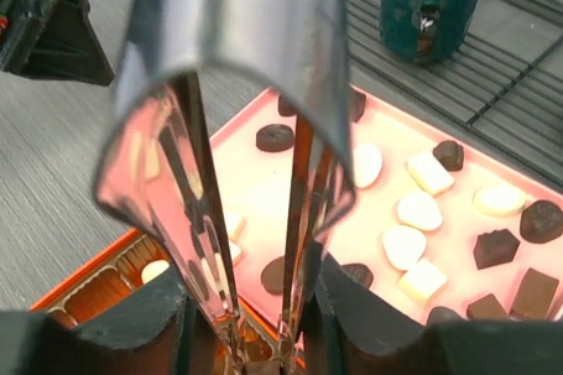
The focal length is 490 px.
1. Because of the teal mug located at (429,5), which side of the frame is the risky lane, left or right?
Right
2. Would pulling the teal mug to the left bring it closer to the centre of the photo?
Yes
